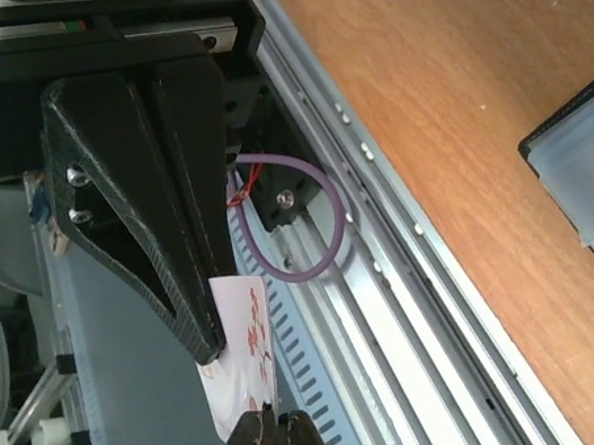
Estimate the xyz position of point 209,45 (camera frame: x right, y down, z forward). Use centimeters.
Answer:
(-2.8, -5.7, 16.8)

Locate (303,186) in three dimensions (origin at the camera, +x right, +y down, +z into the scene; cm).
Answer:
(0.5, -2.7, 39.6)

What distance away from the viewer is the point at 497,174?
0.965 feet

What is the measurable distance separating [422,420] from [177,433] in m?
0.29

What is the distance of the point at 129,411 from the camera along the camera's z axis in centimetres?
57.8

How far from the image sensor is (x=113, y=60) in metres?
0.14

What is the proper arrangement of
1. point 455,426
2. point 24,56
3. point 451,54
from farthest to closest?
point 451,54 > point 455,426 > point 24,56

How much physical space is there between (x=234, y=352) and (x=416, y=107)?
253mm

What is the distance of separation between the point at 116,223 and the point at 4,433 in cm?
89.9

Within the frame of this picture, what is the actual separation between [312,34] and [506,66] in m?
0.17

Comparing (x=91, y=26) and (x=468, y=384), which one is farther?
(x=468, y=384)

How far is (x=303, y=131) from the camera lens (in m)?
0.41

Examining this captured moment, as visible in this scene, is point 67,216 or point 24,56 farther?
point 67,216

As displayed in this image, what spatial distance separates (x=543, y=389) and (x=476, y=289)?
0.06 meters

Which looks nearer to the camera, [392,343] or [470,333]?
[470,333]

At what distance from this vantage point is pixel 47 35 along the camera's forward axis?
5.26 inches

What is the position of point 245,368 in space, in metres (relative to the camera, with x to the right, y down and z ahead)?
(-0.013, 0.036, 0.125)

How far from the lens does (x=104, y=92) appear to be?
12.9cm

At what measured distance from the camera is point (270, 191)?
41.6 centimetres

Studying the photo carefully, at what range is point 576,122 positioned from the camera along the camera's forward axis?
25.6 centimetres

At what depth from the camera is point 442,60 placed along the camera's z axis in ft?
1.08

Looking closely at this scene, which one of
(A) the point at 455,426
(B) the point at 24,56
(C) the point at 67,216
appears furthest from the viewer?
(A) the point at 455,426

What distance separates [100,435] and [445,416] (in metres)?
0.50
